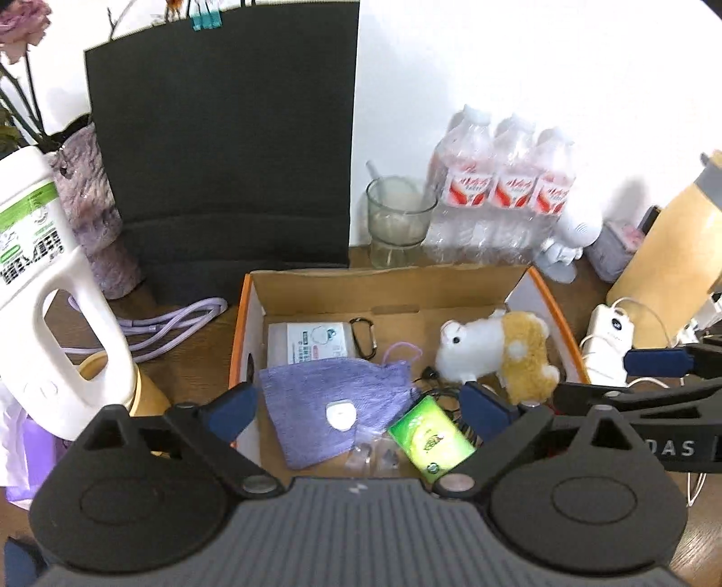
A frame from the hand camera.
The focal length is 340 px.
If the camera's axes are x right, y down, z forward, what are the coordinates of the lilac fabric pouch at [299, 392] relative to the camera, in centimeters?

-5.4, 7.7, 28.4

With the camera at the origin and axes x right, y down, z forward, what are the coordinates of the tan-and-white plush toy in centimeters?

14.0, 4.0, 29.9

